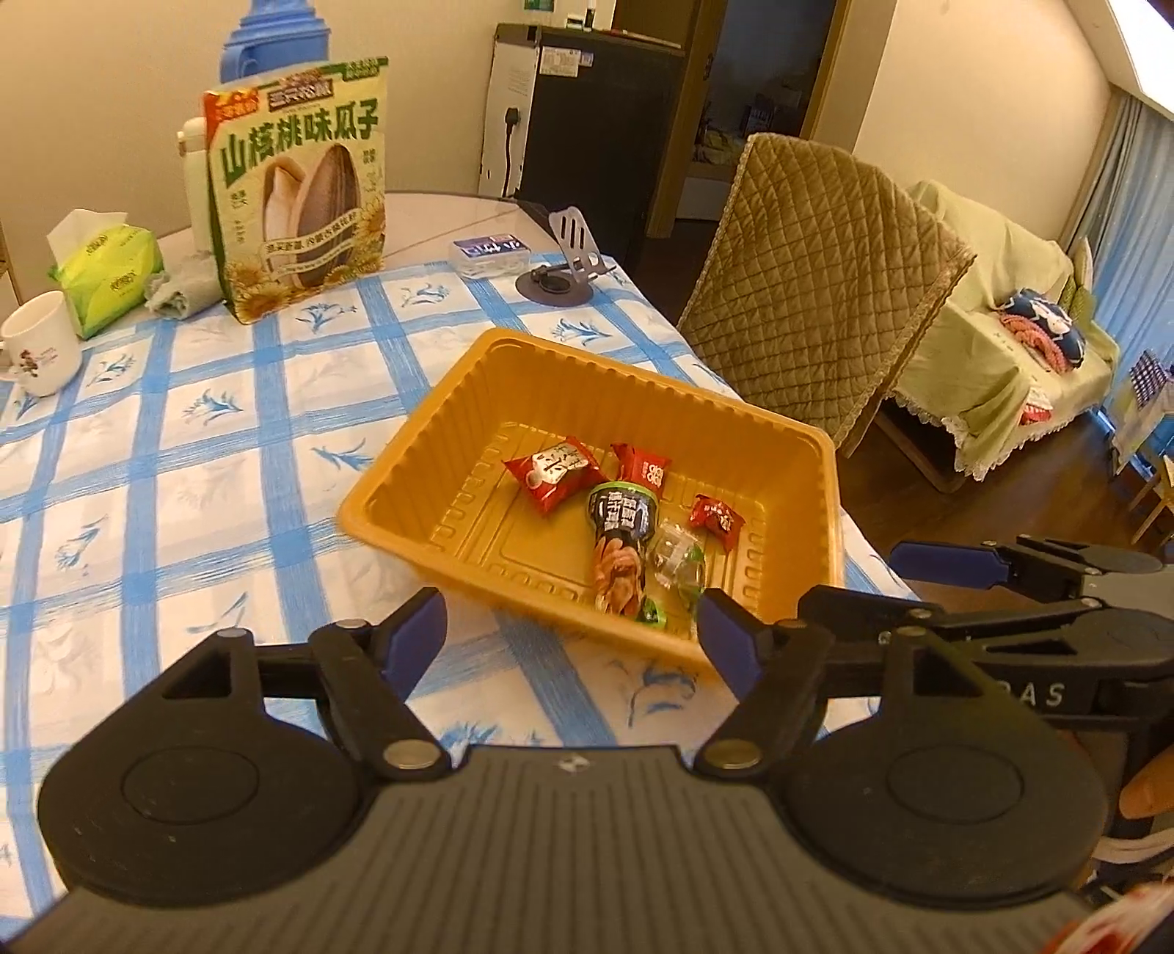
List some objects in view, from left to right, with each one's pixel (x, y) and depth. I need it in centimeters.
sunflower seed bag: [296, 160]; 40.6 cm
orange plastic basket: [440, 497]; 34.3 cm
small white box: [497, 255]; 57.6 cm
red snack packet: [553, 474]; 35.5 cm
black refrigerator: [580, 119]; 85.1 cm
black snack tube: [623, 515]; 35.0 cm
red snack packet: [638, 467]; 37.1 cm
red snack packet: [719, 518]; 36.2 cm
quilted chair cover: [820, 279]; 76.9 cm

